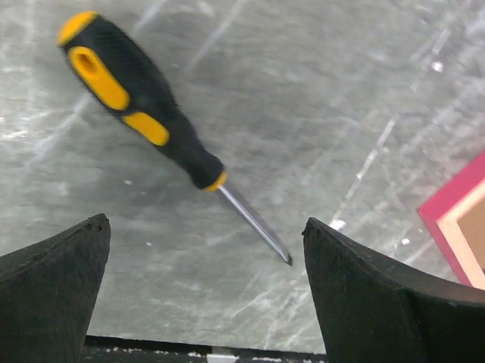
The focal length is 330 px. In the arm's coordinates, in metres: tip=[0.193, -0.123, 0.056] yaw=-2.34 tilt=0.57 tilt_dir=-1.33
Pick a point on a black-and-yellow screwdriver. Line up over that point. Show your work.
Black-and-yellow screwdriver: pixel (134, 98)
Going straight down, the gripper lands at: (181, 180)
Offset right in the picture ≈ -0.025 m
Offset up in the picture ≈ 0.053 m
Picture right, in the arm's axes = (cos(yaw), sin(yaw)) = (cos(-2.34), sin(-2.34)) = (-0.696, -0.718)
Picture up, in the arm's axes = (-sin(yaw), cos(yaw)) = (0.718, -0.696)
Move = offset right × picture right + offset up × picture up = -0.025 × (-0.696, -0.718) + 0.053 × (0.718, -0.696) = (0.055, -0.019) m
Goal = tip + move = (0.193, -0.123) + (0.055, -0.019) = (0.248, -0.142) m
Length of the move = √(0.055² + (-0.019)²) = 0.058 m
Already lined up (within 0.02 m)? 0.058 ≥ 0.02, so no
